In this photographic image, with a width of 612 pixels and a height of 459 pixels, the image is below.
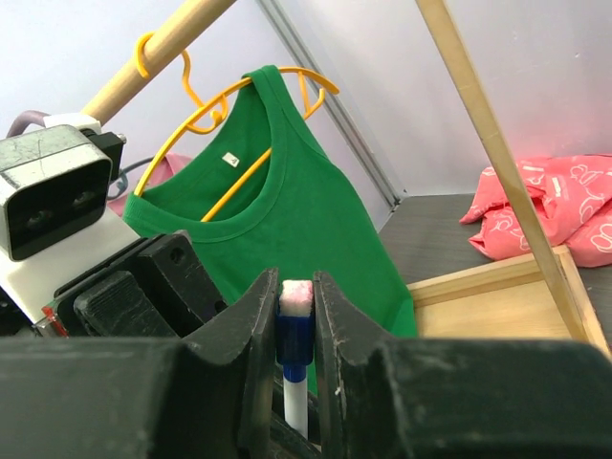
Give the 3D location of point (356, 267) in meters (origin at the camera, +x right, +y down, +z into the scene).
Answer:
(0.080, 0.048, 0.546)

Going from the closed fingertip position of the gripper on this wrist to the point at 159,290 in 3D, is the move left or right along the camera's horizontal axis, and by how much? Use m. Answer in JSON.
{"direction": "left", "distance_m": 0.062}

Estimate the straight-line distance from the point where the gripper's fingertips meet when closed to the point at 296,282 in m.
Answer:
0.02

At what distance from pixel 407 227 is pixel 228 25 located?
0.58m

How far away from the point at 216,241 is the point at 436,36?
0.928 ft

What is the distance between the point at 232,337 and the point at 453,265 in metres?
0.69

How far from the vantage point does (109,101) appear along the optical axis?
1.377 feet

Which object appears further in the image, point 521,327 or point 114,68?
point 114,68

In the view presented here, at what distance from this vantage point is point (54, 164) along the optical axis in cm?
13.2

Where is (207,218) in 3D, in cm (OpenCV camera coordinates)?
(-10.2, -1.7, 41.2)

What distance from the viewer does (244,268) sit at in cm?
43.5

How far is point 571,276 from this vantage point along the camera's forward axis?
0.50 metres

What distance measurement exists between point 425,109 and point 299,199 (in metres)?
0.44

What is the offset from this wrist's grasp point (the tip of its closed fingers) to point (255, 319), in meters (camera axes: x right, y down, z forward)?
(-0.009, 0.004, -0.056)

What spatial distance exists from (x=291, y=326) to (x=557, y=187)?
57.7cm

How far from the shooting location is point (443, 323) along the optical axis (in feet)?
2.02

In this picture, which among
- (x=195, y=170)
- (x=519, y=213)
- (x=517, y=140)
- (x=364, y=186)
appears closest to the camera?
(x=519, y=213)

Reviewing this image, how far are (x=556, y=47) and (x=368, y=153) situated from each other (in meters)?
0.46

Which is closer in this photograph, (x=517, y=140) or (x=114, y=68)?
(x=114, y=68)

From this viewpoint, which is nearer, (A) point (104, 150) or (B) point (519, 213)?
(A) point (104, 150)

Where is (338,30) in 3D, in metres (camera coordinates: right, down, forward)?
(0.078, -0.417, 0.764)

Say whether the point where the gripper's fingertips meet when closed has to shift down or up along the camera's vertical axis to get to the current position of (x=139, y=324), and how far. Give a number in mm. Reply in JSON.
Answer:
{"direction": "down", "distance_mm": 19}

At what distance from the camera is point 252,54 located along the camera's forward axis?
31.43 inches

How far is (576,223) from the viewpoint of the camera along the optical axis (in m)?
0.52

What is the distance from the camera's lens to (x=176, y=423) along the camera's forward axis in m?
0.04

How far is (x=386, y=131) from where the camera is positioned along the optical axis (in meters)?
0.89

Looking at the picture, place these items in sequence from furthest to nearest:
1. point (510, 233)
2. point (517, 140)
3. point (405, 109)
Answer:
point (405, 109), point (517, 140), point (510, 233)
